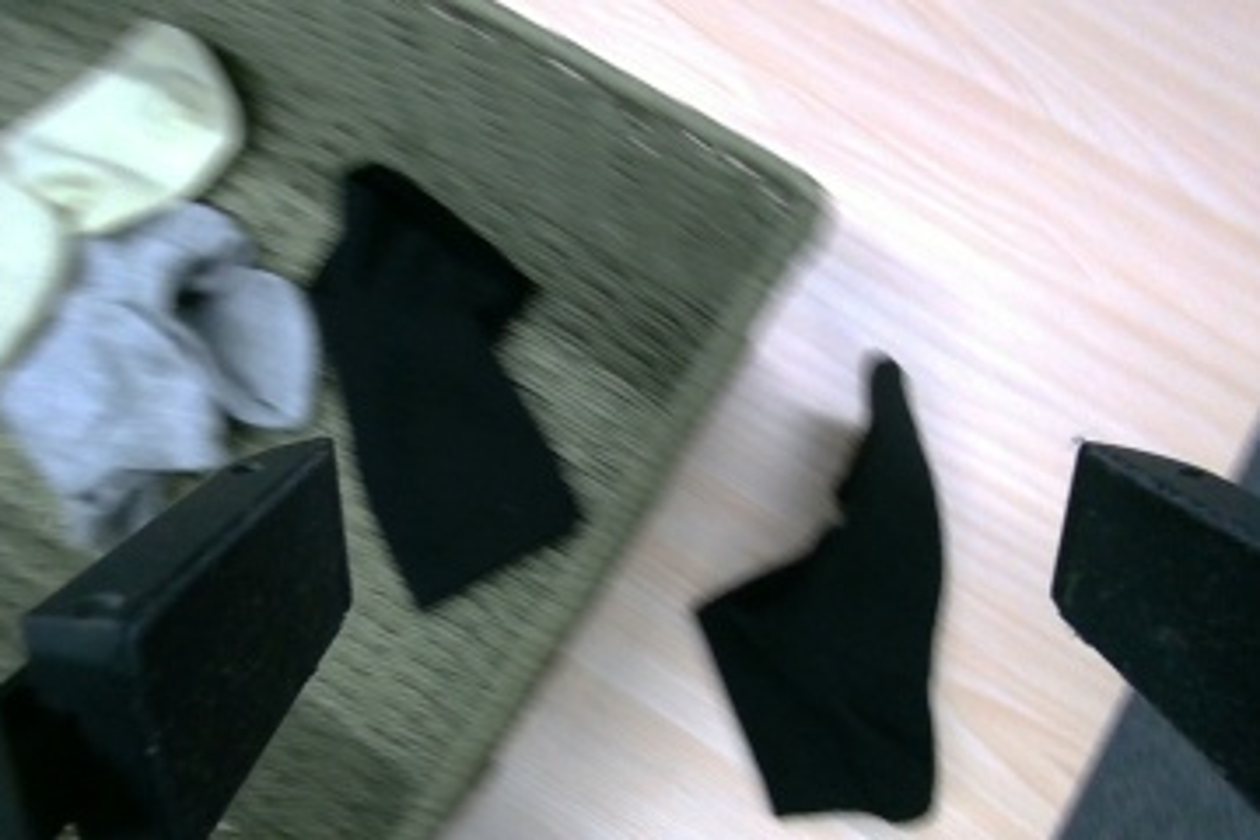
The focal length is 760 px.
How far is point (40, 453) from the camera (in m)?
0.278
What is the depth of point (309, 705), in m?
0.283
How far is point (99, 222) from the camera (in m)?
0.296
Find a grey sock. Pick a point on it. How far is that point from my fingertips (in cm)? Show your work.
Where the fingertips would meet: pixel (691, 478), depth: about 11.2 cm
Grey sock: pixel (176, 348), depth: about 27.0 cm
Forward = object depth - fingertip depth = 27.0 - 11.2 = 15.8 cm
Right of the fingertips: about -17.1 cm
Down from the fingertips: about -3.5 cm
Total distance = sqrt(forward^2 + right^2 + down^2) = sqrt(15.8^2 + (-17.1)^2 + (-3.5)^2) = 23.5 cm
